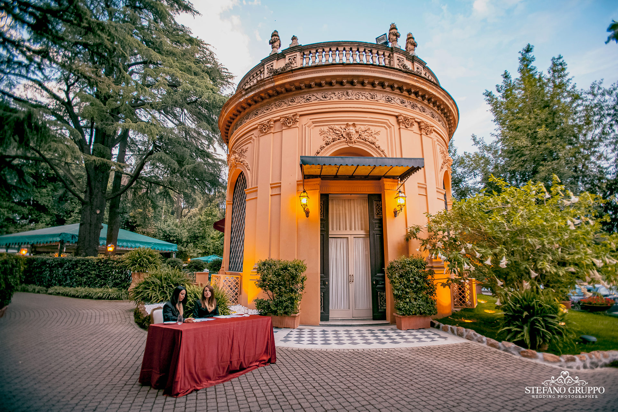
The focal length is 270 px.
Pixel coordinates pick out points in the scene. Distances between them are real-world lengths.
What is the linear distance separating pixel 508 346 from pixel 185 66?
18048mm

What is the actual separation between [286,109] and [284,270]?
5586 millimetres

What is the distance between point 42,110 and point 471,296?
12.9 m

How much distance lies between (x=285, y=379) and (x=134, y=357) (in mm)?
3190

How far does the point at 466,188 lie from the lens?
63.4 feet

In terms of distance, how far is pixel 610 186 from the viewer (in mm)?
10281

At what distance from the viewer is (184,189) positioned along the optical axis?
14742 mm

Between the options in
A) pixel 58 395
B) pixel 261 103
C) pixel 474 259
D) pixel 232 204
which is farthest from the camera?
pixel 232 204

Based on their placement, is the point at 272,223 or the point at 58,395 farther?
the point at 272,223

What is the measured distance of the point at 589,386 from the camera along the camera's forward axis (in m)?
4.20

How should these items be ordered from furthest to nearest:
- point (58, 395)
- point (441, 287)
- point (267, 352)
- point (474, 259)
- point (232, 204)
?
point (232, 204) > point (441, 287) > point (474, 259) > point (267, 352) > point (58, 395)

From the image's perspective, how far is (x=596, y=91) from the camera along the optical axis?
1326 cm

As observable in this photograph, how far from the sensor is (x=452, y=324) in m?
7.60

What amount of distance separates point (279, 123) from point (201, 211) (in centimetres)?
2357

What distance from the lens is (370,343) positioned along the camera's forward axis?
6.29m

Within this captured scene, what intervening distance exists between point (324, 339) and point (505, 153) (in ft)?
51.4

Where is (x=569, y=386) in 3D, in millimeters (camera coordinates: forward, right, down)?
(4164, 4060, 2813)

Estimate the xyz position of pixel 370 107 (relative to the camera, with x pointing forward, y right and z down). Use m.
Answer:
(9.16, 2.11, -3.36)

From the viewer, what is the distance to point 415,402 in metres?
3.50

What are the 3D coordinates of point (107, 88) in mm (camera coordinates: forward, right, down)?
(10875, -8183, -4795)

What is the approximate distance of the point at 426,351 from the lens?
571cm

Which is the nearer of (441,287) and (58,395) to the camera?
(58,395)

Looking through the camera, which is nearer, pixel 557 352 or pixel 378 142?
pixel 557 352
